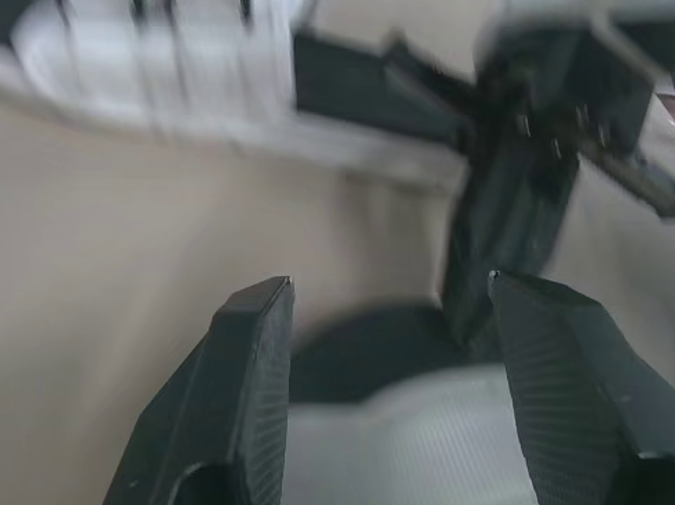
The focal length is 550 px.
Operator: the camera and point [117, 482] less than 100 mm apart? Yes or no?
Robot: Yes.
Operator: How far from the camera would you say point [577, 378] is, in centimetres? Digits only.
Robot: 6.6
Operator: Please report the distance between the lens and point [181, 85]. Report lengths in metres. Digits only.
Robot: 0.213
